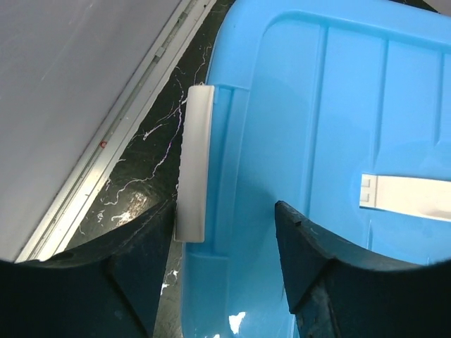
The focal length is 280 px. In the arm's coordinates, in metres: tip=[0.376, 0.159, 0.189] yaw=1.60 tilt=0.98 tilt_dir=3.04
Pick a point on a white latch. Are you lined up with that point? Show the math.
White latch: pixel (194, 162)
Going straight down, the gripper lands at: (222, 207)
Error right in the picture ≈ -0.016 m
Error up in the picture ≈ 0.022 m
Picture right, in the arm's axes = (cos(yaw), sin(yaw)) = (cos(1.60), sin(1.60)) = (-0.029, 1.000)
Picture up, in the arm's axes = (-sin(yaw), cos(yaw)) = (-1.000, -0.029)
Move = error right × picture right + error up × picture up = -0.016 × (-0.029, 1.000) + 0.022 × (-1.000, -0.029) = (-0.022, -0.017) m
Target = tip + move = (0.376, 0.159) + (-0.022, -0.017) = (0.354, 0.142) m
Length of the move = √((-0.022)² + (-0.017)²) = 0.028 m
Lined up (within 0.02 m)? 0.028 ≥ 0.02, so no
